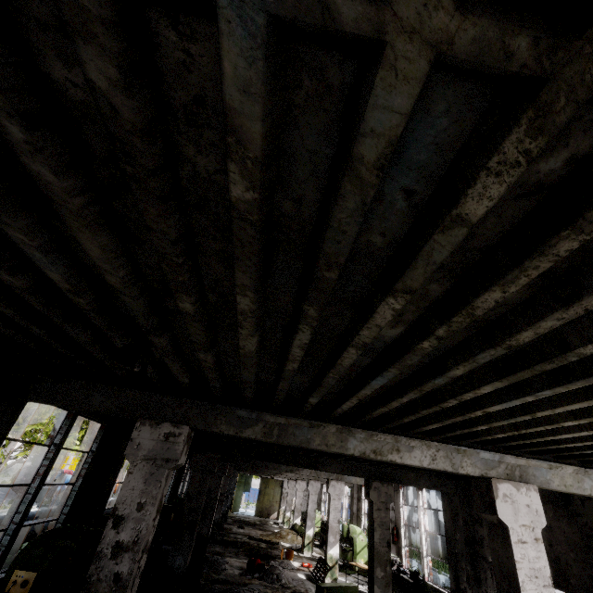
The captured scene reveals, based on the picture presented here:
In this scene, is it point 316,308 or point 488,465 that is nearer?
point 316,308

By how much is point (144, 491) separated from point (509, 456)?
605 cm

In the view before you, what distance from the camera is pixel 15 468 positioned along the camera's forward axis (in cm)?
3353

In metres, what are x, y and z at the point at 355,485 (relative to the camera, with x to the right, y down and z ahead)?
(4.06, 13.02, 20.47)

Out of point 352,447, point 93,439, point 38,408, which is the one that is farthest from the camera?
point 38,408

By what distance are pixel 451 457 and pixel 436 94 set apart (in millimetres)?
5852

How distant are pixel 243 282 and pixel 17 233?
154 centimetres

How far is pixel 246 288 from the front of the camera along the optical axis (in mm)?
2172

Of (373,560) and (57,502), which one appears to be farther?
(57,502)

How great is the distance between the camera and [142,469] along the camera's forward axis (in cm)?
446

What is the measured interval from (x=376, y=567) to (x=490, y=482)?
636 centimetres

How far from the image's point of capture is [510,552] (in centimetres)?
460

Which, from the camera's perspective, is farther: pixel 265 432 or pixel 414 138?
pixel 265 432

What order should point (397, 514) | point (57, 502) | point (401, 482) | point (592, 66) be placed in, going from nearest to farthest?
point (592, 66) < point (401, 482) < point (397, 514) < point (57, 502)

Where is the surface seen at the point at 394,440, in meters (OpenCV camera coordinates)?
(1.70, 2.51, 5.16)

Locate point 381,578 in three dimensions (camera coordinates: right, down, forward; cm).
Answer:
(252, 838, 880)

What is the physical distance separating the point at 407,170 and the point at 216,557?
19.0m

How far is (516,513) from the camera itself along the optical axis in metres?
4.84

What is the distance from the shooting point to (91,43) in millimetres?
1009

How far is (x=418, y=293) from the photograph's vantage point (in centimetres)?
221

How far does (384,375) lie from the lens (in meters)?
3.28

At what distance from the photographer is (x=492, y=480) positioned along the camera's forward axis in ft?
16.6

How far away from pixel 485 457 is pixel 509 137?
5.96 metres
